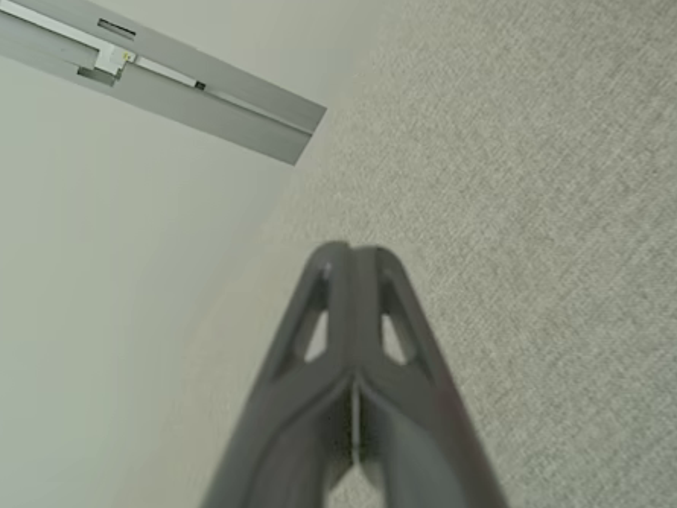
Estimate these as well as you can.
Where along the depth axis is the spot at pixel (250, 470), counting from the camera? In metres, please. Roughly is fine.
0.07 metres
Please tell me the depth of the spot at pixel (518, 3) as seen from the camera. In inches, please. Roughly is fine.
11 inches
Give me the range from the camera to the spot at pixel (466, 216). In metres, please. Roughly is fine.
0.26 metres
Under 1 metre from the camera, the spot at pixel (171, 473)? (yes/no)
Yes
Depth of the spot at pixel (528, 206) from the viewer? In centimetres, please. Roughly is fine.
23 centimetres
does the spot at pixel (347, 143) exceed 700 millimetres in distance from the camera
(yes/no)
No
